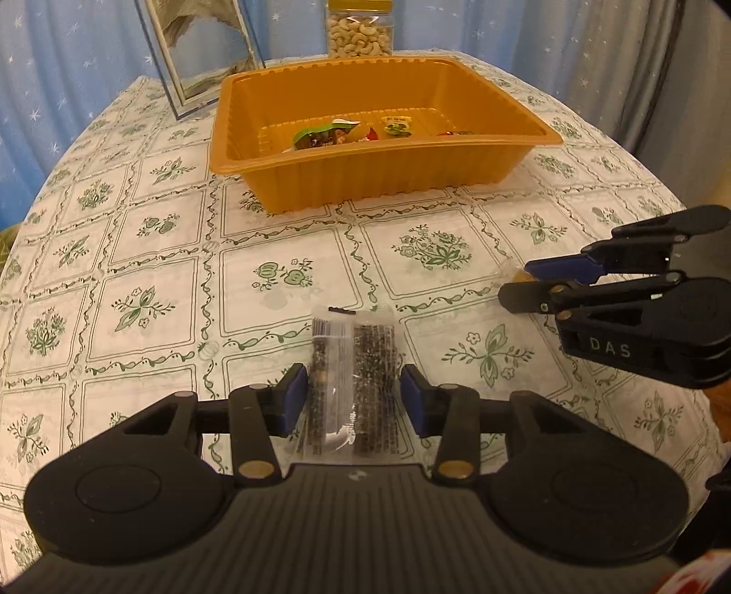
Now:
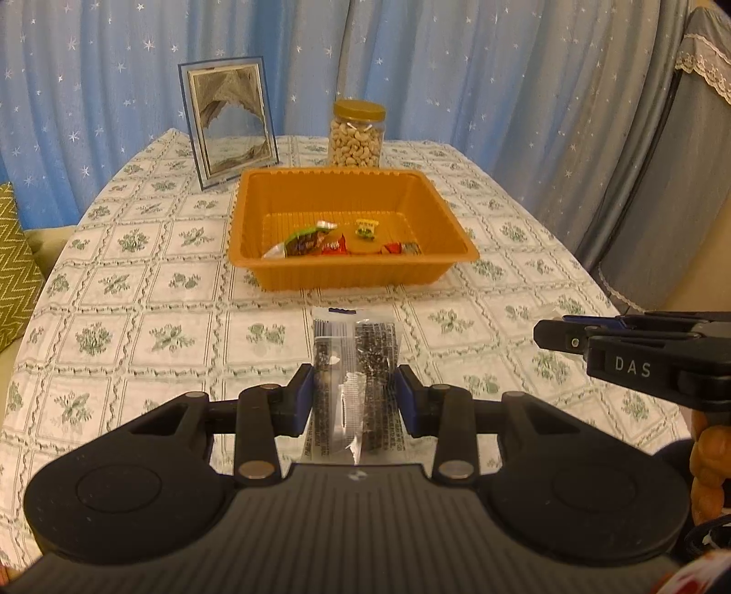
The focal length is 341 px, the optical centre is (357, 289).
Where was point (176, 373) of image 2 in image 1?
[151, 361]
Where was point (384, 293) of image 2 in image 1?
[444, 198]
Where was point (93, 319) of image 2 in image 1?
[46, 303]
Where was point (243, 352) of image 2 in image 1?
[250, 309]
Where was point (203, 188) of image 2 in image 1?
[179, 118]
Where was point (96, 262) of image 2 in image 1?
[52, 231]
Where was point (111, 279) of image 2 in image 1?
[67, 247]
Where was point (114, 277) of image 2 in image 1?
[72, 243]
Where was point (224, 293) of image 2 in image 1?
[213, 229]
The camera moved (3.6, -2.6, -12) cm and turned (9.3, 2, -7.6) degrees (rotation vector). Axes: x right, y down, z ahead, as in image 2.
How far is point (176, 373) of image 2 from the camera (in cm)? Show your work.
Same point in image 1: (151, 361)
Lens distortion: too large to triangulate
Depth ≈ 27.8 cm
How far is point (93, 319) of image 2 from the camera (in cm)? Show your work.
Same point in image 1: (46, 303)
Lens distortion: too large to triangulate
Depth ≈ 30.1 cm
